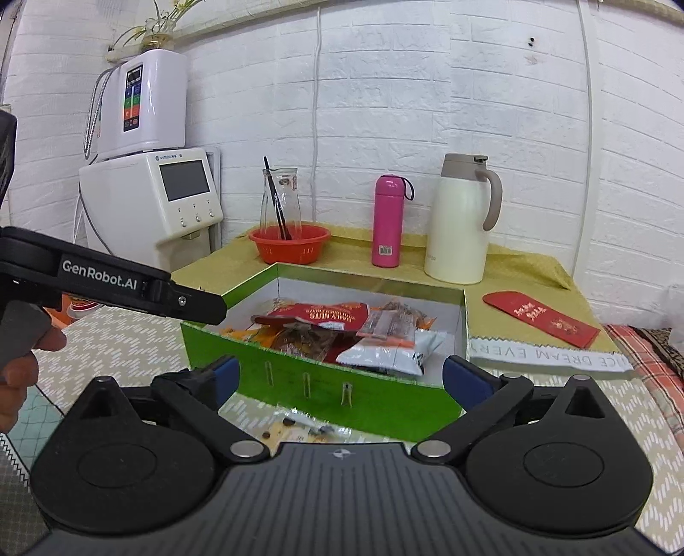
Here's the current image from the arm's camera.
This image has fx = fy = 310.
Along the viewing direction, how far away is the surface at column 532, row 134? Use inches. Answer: about 22.4in
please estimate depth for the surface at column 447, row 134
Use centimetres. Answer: about 63.6cm
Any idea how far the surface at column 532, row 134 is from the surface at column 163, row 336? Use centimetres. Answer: about 80.6cm
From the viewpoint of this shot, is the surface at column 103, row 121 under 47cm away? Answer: nope
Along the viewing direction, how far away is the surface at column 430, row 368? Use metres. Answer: about 0.347m
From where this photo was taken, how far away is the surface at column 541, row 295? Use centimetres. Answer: about 55.6cm
